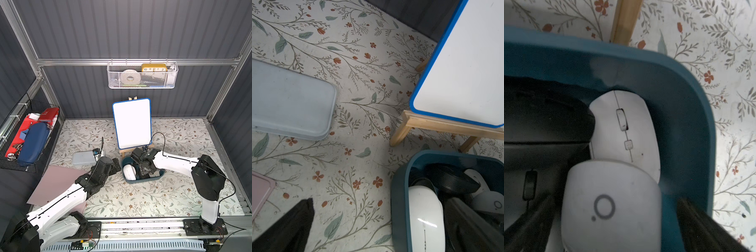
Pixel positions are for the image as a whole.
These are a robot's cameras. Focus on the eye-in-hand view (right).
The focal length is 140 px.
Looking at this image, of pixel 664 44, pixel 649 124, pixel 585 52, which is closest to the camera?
pixel 585 52

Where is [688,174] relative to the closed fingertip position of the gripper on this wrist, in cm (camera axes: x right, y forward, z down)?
(5.2, 1.6, -1.5)

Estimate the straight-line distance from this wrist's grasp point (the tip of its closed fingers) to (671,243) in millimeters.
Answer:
66

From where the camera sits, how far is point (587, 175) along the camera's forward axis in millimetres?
76

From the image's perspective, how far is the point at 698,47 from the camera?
6.59 inches

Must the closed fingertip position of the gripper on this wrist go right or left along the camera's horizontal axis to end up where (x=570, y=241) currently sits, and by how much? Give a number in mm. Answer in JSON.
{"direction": "left", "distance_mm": 24}

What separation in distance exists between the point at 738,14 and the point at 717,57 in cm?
6.1

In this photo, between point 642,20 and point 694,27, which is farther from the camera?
point 694,27

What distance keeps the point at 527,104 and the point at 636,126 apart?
3.01 inches

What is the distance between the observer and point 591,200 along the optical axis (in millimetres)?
73

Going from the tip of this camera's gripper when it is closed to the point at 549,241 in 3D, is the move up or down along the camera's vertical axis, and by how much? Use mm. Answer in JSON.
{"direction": "down", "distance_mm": 25}

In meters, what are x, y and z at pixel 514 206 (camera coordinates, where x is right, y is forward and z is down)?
(-0.076, 0.086, 0.049)

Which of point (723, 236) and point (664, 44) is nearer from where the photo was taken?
point (723, 236)

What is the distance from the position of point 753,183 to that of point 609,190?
25.5 centimetres

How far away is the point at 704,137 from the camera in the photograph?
98mm

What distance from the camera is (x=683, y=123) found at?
110 millimetres

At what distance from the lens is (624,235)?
7.1 centimetres

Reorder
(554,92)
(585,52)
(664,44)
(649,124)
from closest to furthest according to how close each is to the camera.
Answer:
(585,52) < (554,92) < (649,124) < (664,44)

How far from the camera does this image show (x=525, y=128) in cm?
6.4

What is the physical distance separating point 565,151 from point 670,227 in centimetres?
11.1

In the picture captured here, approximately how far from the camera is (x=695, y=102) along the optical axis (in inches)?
3.64

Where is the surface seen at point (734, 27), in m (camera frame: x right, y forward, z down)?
(0.130, 0.186, -0.114)

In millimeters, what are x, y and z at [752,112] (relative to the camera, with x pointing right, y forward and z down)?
(171, 214, -17)

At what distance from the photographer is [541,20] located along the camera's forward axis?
4.16 inches

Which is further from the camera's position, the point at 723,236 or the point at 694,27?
the point at 694,27

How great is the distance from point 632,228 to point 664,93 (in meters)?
0.081

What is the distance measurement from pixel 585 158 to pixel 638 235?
6.0 centimetres
